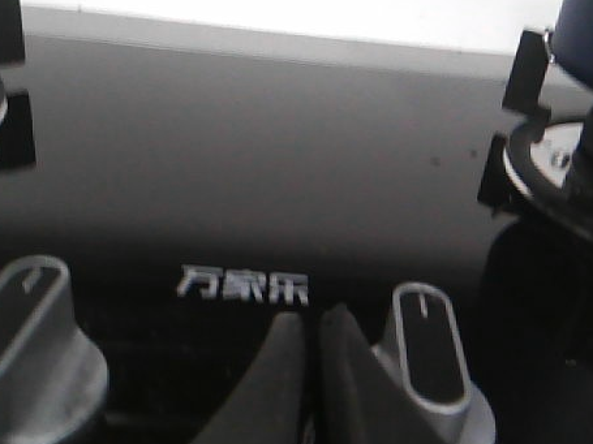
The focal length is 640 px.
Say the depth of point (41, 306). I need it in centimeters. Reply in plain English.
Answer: Relative to the camera, point (41, 306) sits at a depth of 15.4 cm.
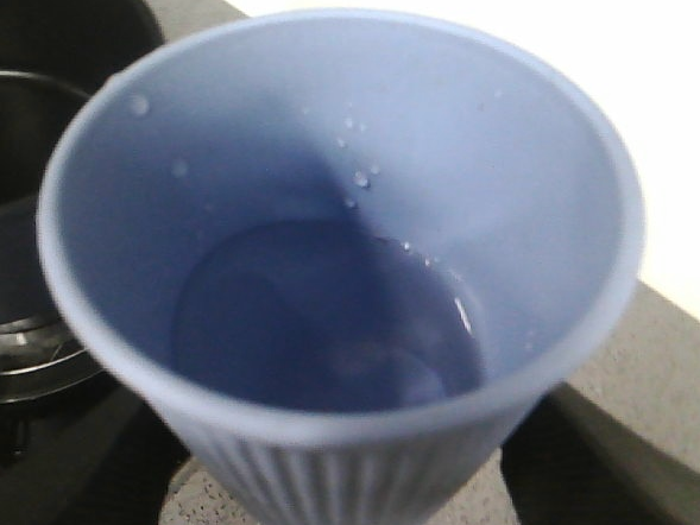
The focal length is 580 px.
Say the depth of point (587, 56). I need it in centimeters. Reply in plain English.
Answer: Relative to the camera, point (587, 56) sits at a depth of 36.3 cm.
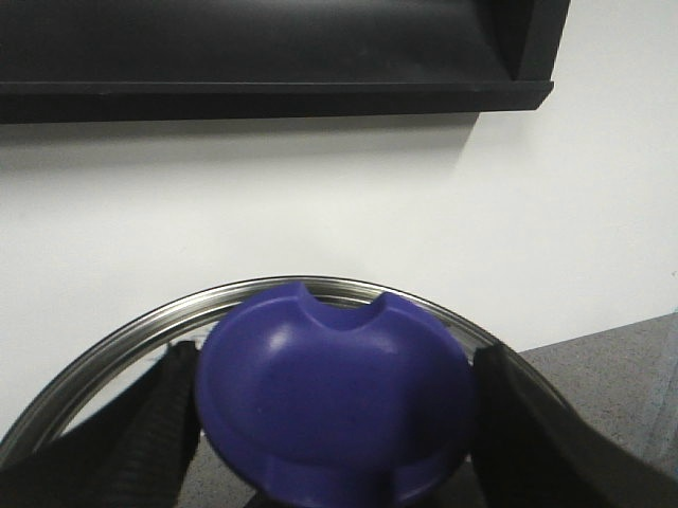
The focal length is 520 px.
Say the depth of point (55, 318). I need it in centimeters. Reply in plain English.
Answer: Relative to the camera, point (55, 318) sits at a depth of 38.2 cm.
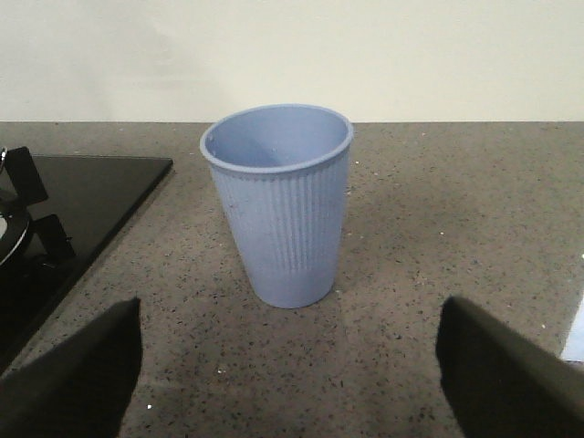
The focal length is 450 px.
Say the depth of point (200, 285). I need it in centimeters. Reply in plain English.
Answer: Relative to the camera, point (200, 285) sits at a depth of 30.1 cm.
